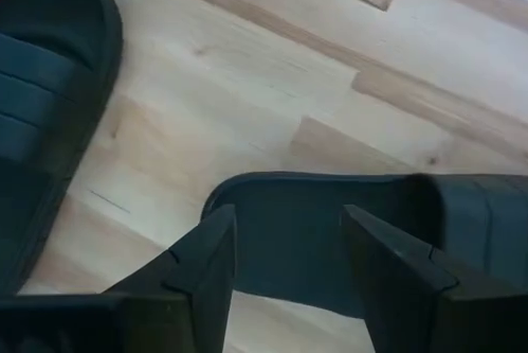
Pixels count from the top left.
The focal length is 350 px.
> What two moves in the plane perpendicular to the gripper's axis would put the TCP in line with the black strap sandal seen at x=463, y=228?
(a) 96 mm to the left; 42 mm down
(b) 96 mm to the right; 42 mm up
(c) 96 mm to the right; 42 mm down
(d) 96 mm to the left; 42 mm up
c
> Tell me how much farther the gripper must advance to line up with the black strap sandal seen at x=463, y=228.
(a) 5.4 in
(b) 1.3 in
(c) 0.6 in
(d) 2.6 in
d
